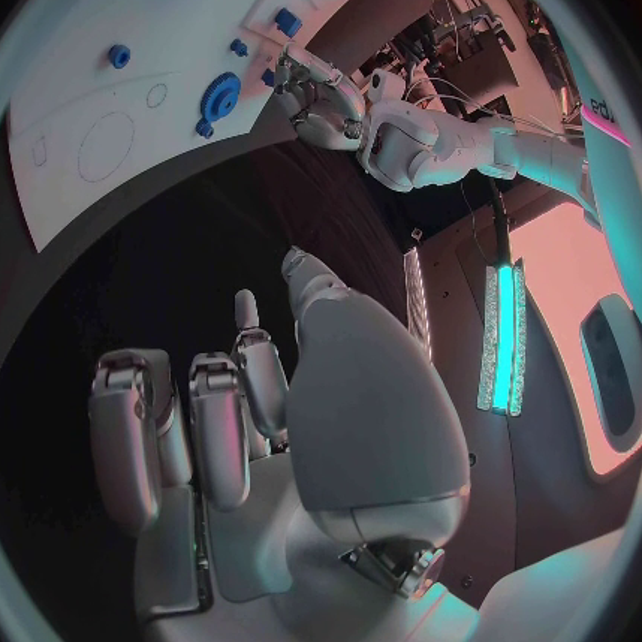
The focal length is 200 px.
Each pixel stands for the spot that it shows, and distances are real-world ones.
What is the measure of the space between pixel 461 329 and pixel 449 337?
0.123m

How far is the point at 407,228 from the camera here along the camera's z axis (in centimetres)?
271.7

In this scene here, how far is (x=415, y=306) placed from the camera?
7.117ft

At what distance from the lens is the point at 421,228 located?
2.636m

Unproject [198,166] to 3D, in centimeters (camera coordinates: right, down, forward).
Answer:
(-22.3, -23.5, 29.3)

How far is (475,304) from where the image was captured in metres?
1.575

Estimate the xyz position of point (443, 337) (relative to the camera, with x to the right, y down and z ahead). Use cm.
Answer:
(114.1, 11.0, 168.7)

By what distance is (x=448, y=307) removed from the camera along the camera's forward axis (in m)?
1.810

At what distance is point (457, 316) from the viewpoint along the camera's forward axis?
1677 millimetres

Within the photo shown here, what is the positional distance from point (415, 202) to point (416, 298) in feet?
3.755

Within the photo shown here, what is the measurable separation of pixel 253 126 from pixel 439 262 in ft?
8.127

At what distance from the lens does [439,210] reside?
7.799ft

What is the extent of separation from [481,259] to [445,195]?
95.0cm

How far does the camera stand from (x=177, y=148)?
0.644 feet

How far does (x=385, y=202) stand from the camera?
8.562 feet

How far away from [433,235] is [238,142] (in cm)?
296.4

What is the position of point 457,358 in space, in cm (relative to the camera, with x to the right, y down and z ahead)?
(115.0, 23.7, 147.8)

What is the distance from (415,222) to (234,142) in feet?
9.432
